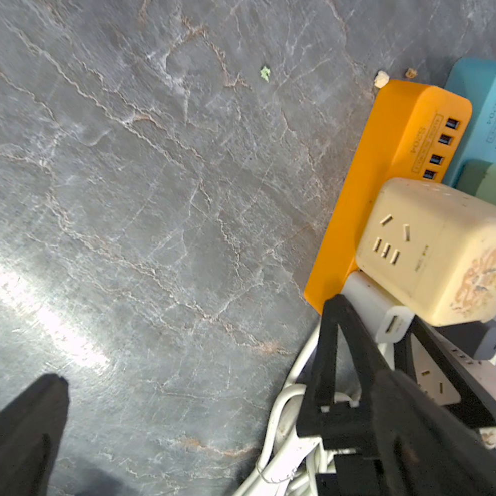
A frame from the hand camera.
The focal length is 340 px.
Which side border of the image, right or left, has less space between it and the plug at <379, 310>? Answer: right
For the strip at <401, 148> to be kept by the crop, which half of the frame should be trimmed off, right or left? Answer: left
